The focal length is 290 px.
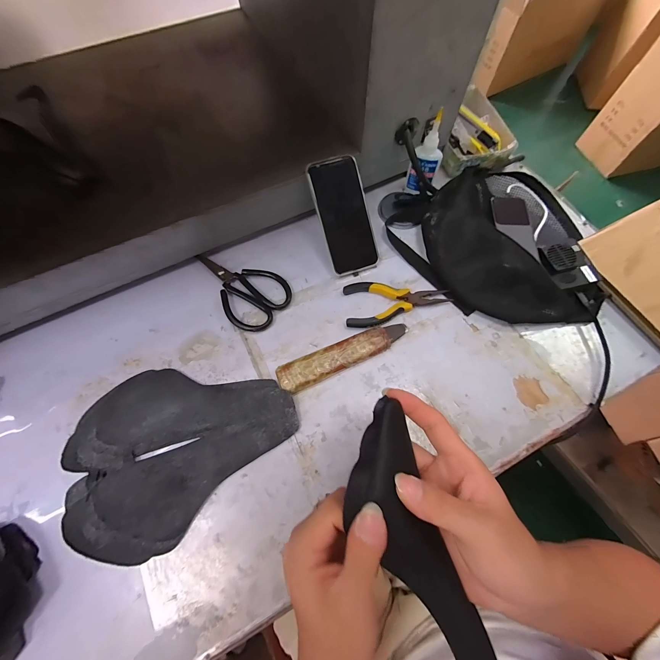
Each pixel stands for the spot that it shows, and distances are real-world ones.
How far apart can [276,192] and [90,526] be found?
49.6 centimetres

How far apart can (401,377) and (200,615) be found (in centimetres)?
34.5

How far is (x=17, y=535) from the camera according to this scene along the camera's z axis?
324 mm

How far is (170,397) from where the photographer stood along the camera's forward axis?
0.39m

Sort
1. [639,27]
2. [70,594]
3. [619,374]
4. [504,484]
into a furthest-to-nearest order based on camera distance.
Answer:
[639,27] > [504,484] > [619,374] > [70,594]

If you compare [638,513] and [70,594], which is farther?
[638,513]

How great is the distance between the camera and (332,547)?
0.21 meters

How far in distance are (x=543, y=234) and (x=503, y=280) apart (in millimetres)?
172

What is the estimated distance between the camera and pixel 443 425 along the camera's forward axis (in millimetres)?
250

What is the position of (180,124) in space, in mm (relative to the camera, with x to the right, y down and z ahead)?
(-236, -324, 457)

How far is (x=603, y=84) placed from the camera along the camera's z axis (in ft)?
5.65

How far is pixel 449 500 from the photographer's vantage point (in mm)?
209

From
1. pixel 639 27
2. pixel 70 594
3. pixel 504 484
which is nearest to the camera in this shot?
pixel 70 594

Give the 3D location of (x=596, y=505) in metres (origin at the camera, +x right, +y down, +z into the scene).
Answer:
(0.855, 0.562, 0.927)

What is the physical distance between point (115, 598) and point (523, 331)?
59.2cm

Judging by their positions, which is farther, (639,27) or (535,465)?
(639,27)

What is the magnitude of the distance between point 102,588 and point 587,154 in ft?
8.27

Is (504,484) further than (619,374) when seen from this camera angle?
Yes

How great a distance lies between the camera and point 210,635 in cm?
29.7

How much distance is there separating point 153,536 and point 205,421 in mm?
128

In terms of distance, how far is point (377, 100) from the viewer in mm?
380

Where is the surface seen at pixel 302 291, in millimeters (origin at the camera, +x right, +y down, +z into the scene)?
(-42, -60, 450)

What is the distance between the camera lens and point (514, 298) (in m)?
0.41
